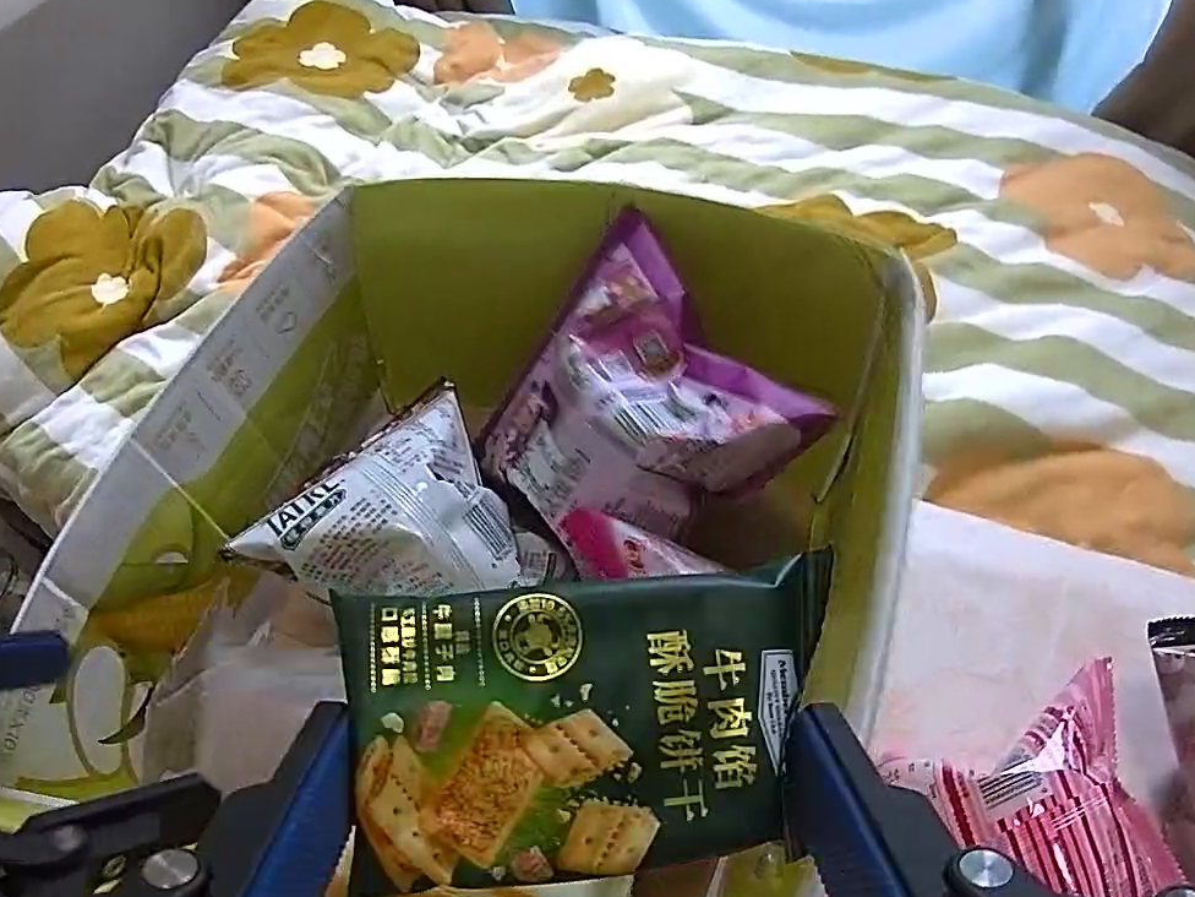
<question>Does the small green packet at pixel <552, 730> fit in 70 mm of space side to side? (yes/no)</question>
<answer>yes</answer>
